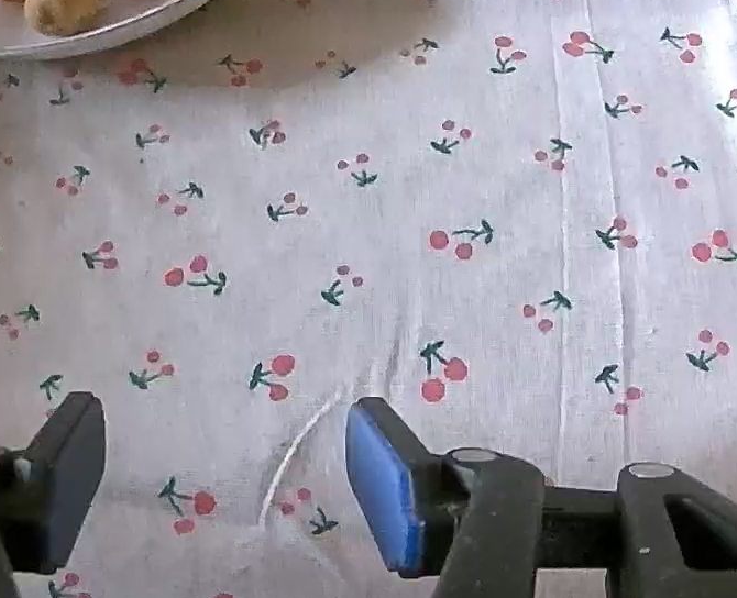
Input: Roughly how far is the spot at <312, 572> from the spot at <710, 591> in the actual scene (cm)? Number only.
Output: 15.0
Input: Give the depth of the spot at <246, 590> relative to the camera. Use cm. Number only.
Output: 20.2
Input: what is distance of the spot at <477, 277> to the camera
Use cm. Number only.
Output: 24.0
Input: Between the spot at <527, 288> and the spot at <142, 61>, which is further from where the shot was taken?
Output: spot at <142, 61>
